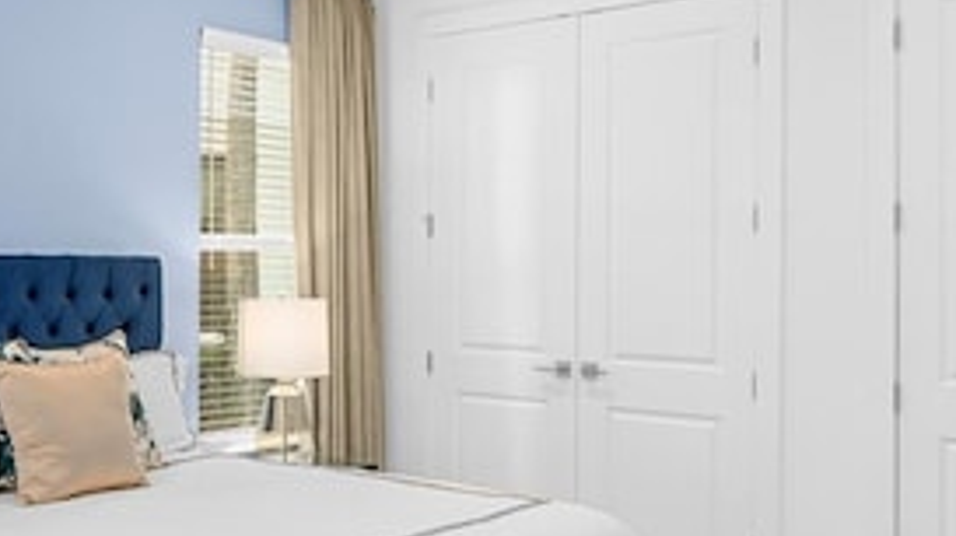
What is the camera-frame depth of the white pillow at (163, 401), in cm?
427.3
